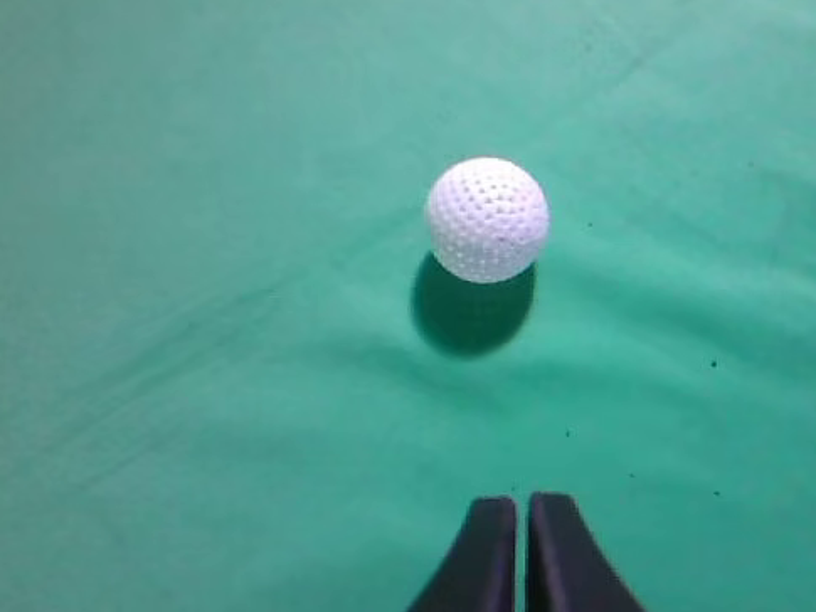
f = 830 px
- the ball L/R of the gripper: left
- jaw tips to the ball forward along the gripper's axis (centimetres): 15
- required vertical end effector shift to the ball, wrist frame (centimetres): 2 up
